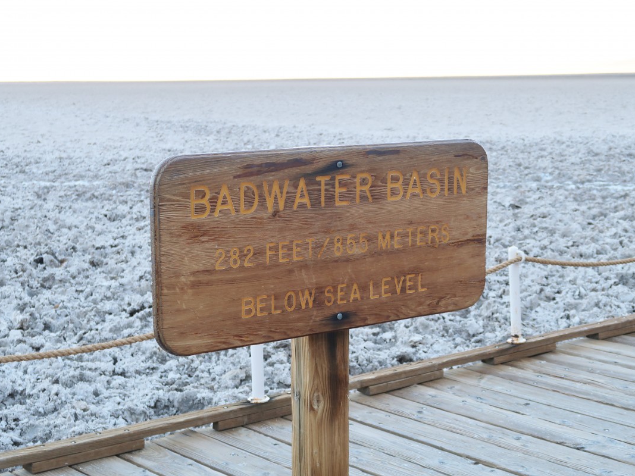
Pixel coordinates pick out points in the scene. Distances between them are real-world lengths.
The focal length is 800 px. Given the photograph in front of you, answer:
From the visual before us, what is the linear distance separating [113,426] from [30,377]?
3.56 ft

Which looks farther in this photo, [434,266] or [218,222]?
[434,266]

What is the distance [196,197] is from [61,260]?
7162 mm

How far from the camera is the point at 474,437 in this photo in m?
4.10

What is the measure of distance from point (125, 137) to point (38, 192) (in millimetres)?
10846

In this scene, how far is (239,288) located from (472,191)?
97 centimetres

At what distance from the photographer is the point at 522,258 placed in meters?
5.26

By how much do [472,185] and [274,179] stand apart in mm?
816

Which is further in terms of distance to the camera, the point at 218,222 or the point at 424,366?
the point at 424,366

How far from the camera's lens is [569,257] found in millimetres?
9626

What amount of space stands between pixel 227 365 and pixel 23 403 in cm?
146

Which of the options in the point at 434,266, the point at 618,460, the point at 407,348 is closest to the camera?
the point at 434,266

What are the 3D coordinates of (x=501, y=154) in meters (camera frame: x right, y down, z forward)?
(4.36, -1.98, 18.96)

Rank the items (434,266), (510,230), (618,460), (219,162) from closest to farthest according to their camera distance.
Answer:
(219,162) → (434,266) → (618,460) → (510,230)

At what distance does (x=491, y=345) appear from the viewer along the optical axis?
5.31 m

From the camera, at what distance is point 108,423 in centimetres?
514

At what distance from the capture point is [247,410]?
427 centimetres

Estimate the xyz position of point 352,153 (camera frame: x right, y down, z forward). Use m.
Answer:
(0.11, -0.27, 2.61)

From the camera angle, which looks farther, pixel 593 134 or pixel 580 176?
pixel 593 134

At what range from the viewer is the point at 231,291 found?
2419 mm

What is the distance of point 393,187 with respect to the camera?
2705 mm

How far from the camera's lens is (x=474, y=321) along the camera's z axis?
7.27 meters

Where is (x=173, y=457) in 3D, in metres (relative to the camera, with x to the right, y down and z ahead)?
(-0.70, 1.06, 3.90)
